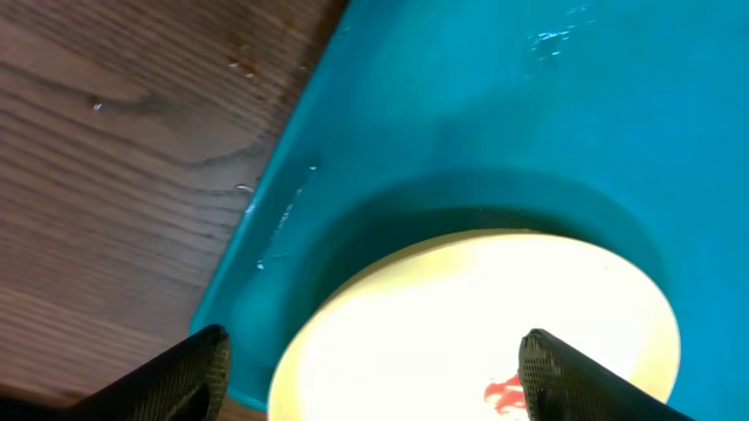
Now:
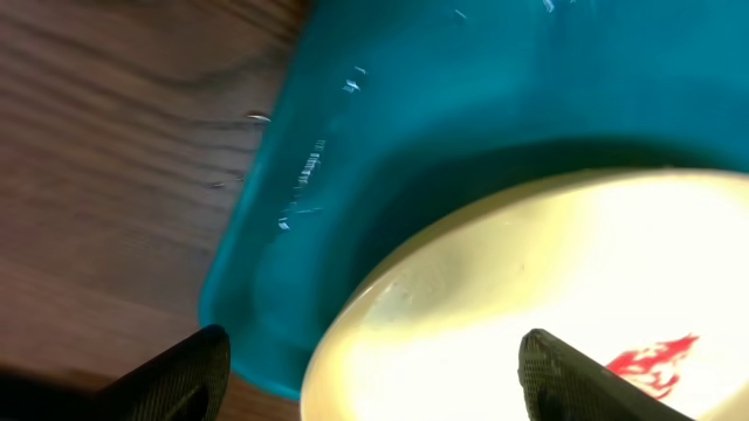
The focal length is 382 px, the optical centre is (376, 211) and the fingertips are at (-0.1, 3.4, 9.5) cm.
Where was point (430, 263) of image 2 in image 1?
[370, 292]
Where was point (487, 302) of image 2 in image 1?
[405, 330]
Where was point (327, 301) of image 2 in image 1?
[290, 327]
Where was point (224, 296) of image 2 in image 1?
[210, 321]
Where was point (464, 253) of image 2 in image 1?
[392, 287]
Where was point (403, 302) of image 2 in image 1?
[347, 324]
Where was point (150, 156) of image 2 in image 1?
[161, 213]
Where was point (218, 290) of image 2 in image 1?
[206, 316]
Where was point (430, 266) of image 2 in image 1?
[369, 294]
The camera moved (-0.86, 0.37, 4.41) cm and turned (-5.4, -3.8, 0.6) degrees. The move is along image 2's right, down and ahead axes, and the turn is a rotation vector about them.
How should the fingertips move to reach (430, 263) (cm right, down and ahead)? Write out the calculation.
Same point in image 1: (370, 292)
Lens distortion: small
Corrected for the turn = (370, 292) rotated by (5.4, 3.8, -0.6) degrees = (396, 255)
Shift in x = 396 - 430 = -34 px
Pixels from centre = 396 - 376 = 20 px
Depth = (focal length * move right - pixels from centre * move ahead) / shift = (382 * (-0.86) - 20 * 4.41) / (-34) = (-328.52 - 88.2) / (-34) = -416.72 / (-34) = 12.3 cm
Right of the camera = (x - centre x) * depth / focal length = (430 - 376) * 12.3 / 382 = 1.7 cm
Down from the camera = (y - centre y) * depth / focal length = (263 - 211) * 12.3 / 382 = 1.7 cm
Offset = (right, down, depth) - fingertips = (1.7, 1.7, 12.3) - (-0.1, 3.4, 9.5) = (1.8, -1.7, 2.8) cm
Between the fingers? no
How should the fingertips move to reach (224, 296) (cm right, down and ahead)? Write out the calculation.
Same point in image 1: (210, 321)
Lens distortion: small
Corrected for the turn = (210, 321) rotated by (5.4, 3.8, -0.6) degrees = (243, 282)
Shift in x = 243 - 224 = 19 px
Pixels from centre = 243 - 376 = -133 px
Depth = (focal length * move right - pixels from centre * move ahead) / shift = (382 * (-0.86) - (-133) * 4.41) / 19 = (-328.52 - (-586.53)) / 19 = 258.01 / 19 = 13.6 cm
Right of the camera = (x - centre x) * depth / focal length = (224 - 376) * 13.6 / 382 = -5.4 cm
Down from the camera = (y - centre y) * depth / focal length = (296 - 211) * 13.6 / 382 = 3.0 cm
Offset = (right, down, depth) - fingertips = (-5.4, 3.0, 13.6) - (-0.1, 3.4, 9.5) = (-5.3, -0.4, 4.1) cm
Between the fingers? no
